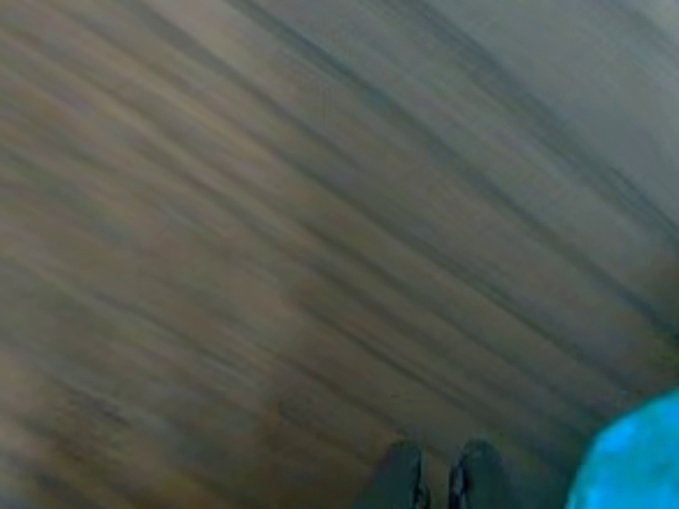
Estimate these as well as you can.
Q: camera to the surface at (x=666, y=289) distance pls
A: 12.5 cm
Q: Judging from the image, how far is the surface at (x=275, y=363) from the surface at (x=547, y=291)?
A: 4.5 cm
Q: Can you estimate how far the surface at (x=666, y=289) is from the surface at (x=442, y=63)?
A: 5.5 cm
